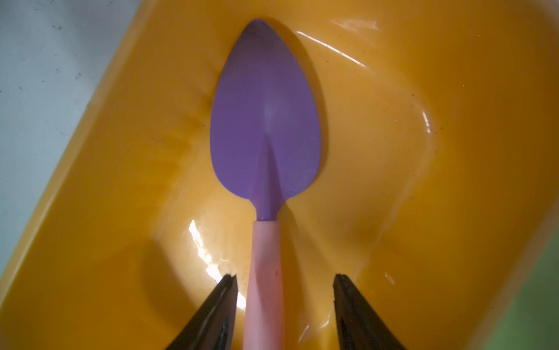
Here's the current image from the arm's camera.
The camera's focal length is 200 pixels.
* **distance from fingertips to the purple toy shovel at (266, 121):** 0.085 meters
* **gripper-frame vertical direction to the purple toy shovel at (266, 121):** Up
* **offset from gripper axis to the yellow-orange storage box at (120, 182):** Left 0.079 meters, up 0.042 meters
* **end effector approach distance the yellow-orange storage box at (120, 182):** 0.021 meters
